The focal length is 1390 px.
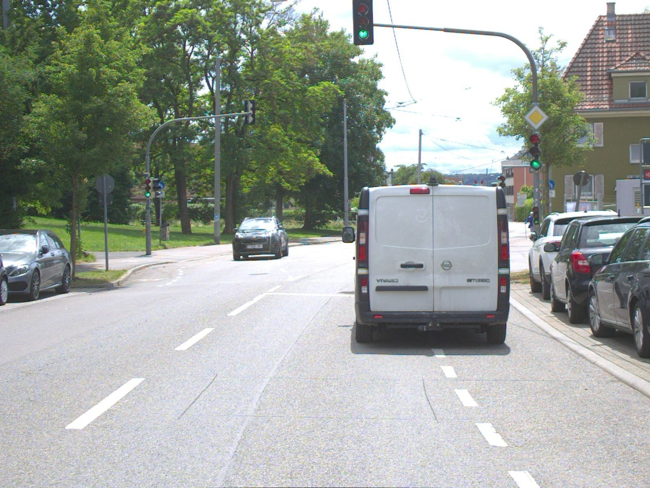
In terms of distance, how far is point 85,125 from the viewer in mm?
33984

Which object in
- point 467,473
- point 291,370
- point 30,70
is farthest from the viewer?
point 30,70

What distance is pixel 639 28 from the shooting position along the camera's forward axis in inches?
3039

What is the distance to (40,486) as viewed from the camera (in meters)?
7.89

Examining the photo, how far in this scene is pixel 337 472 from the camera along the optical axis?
8.53 meters

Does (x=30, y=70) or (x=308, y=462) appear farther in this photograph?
(x=30, y=70)

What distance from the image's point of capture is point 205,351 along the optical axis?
51.9ft

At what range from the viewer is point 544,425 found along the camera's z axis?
34.5 ft

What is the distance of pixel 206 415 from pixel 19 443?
189 cm

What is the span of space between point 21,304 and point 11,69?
31.0 ft

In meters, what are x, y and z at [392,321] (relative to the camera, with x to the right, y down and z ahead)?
(0.78, 0.89, 16.14)

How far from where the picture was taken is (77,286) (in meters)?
31.4

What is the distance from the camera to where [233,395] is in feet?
39.1

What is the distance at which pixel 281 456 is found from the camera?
29.9ft

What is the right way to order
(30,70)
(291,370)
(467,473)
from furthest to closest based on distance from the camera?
(30,70) > (291,370) > (467,473)

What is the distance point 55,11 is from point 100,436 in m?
37.4

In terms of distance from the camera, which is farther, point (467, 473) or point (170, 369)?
point (170, 369)

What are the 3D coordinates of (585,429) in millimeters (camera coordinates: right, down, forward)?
(1926, 1358, 10306)

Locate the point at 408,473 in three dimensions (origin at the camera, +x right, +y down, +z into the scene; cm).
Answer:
(51, 138, 847)

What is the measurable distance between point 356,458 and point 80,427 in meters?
2.19

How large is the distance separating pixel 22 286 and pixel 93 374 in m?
14.9

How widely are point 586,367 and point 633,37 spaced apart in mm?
64973

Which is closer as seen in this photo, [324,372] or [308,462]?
[308,462]
